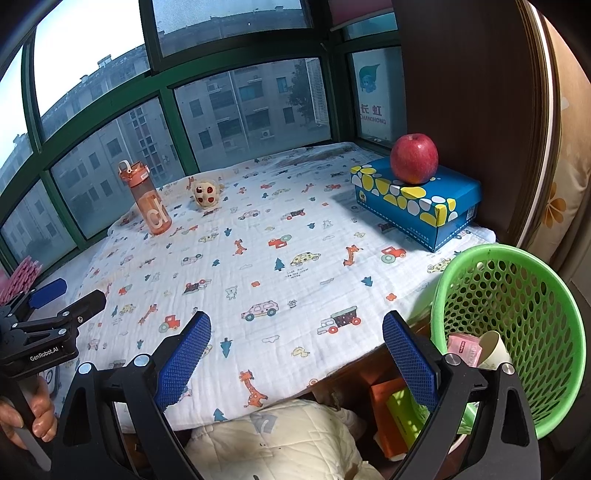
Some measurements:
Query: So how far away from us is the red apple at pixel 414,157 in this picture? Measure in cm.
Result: 29.3
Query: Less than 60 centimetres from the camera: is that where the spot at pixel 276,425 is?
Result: yes
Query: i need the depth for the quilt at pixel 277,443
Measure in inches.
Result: 9.0
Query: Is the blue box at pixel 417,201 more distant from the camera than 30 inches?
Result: no
